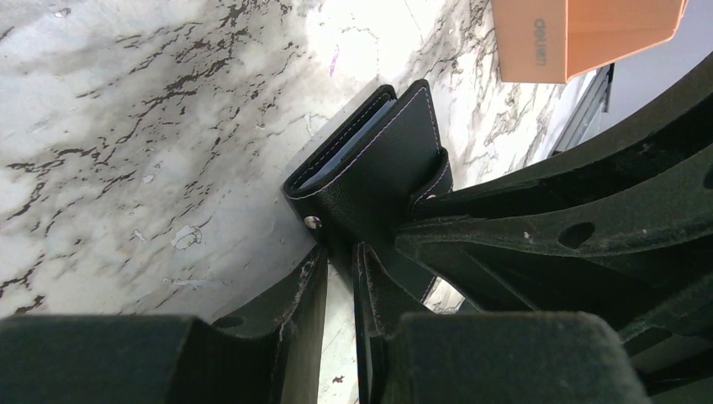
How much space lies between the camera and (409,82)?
0.581 feet

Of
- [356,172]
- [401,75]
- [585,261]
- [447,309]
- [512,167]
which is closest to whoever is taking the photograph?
[585,261]

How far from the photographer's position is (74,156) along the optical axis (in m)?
0.09

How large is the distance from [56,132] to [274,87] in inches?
2.40

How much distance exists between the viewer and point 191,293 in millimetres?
115

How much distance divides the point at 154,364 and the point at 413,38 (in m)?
0.17

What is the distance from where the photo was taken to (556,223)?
0.10 metres

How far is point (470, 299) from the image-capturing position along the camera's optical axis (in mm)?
149

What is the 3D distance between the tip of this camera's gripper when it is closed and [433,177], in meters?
0.06

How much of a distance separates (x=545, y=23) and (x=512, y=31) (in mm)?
20

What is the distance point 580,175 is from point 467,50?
0.13 meters

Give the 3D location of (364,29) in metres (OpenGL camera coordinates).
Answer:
(0.002, 0.071, -0.146)

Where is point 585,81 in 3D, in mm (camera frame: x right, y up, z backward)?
(284, 158, -455)

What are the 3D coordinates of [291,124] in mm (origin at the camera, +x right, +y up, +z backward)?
(-25, 29, -130)

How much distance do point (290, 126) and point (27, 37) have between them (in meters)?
0.07

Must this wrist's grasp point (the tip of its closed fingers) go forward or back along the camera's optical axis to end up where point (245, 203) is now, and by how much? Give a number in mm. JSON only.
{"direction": "back", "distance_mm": 26}

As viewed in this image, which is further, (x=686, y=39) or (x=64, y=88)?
(x=686, y=39)

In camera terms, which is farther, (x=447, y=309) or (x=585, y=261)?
(x=447, y=309)

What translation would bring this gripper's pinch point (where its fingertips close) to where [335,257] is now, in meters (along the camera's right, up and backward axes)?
(-0.003, -0.002, -0.002)

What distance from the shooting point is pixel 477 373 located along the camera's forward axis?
0.03 metres

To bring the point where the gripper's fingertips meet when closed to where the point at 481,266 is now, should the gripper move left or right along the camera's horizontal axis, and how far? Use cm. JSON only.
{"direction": "right", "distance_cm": 5.2}

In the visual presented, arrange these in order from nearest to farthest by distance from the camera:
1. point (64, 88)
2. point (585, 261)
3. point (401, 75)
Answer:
point (64, 88) < point (585, 261) < point (401, 75)

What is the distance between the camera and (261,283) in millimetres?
136

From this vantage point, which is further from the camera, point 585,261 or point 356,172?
point 356,172

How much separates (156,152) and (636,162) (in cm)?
13.5

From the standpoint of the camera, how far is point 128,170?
3.70 inches

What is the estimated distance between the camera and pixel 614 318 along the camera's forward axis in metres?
0.10
